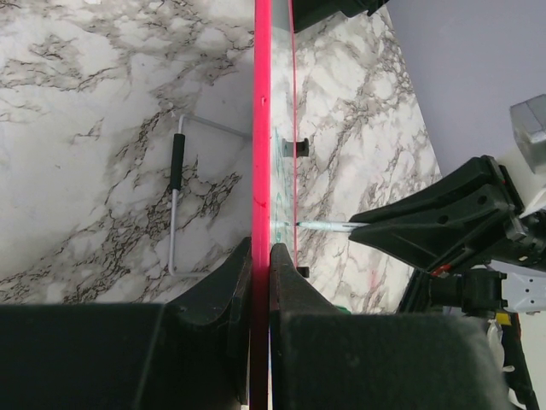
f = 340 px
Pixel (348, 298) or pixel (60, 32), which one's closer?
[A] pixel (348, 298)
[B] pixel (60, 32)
B
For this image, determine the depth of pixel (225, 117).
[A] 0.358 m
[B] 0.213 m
A
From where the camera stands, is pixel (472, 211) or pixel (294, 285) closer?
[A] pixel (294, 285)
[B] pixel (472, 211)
A
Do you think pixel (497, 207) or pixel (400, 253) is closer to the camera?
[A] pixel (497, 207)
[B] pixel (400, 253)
A
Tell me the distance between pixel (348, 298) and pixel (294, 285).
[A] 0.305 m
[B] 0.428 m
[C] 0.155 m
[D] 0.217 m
B
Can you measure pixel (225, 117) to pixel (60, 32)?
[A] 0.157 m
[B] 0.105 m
A
